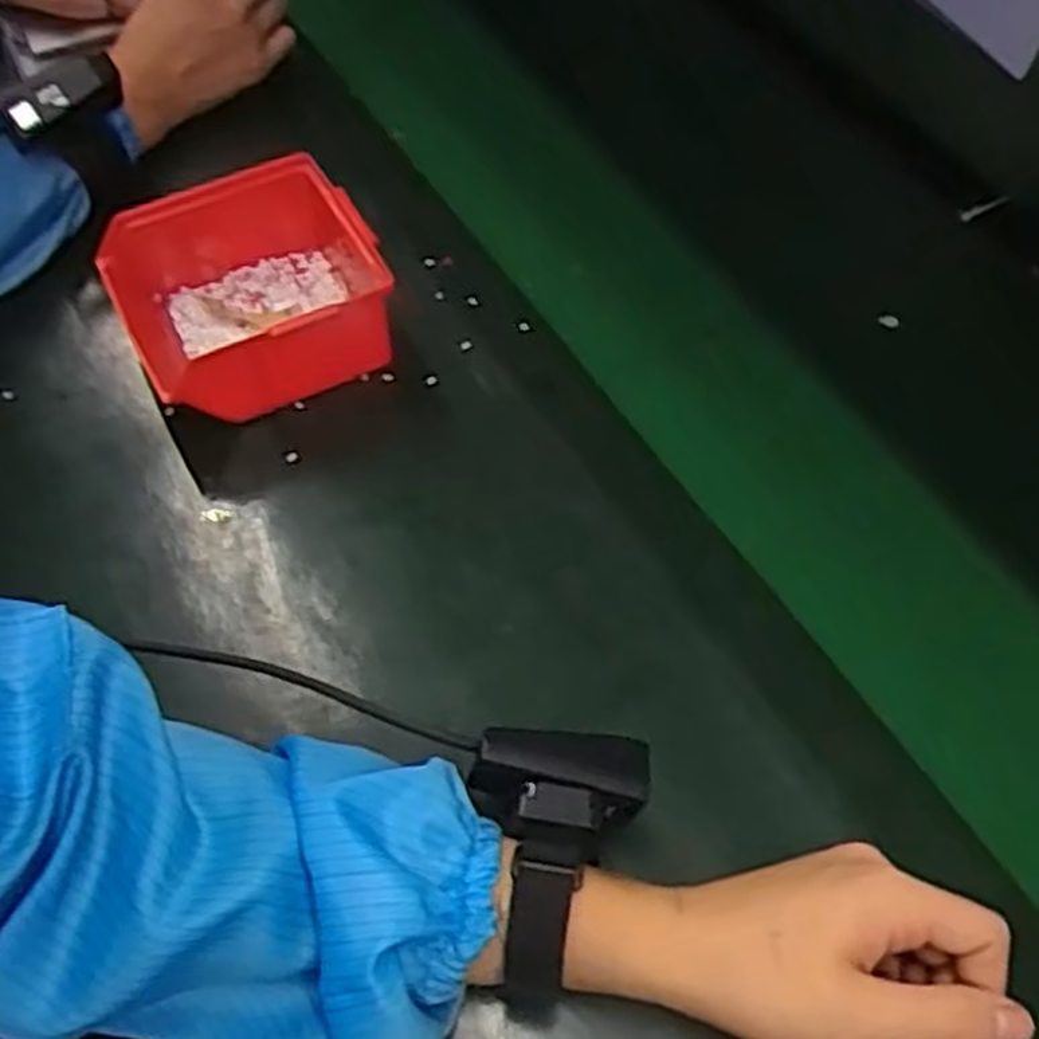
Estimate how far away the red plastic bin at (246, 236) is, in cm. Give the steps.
Edges: (126, 335), (377, 238)
Physical size ≈ 15.2 cm
Size in the image = √((377 − 126)² + (335 − 238)²) = 269 px
Focal length ≈ 1070 px
Distance from the camera = focal length × physical size ÷ size in the image = 1070 × 15.2 ÷ 269 = 60.5 cm
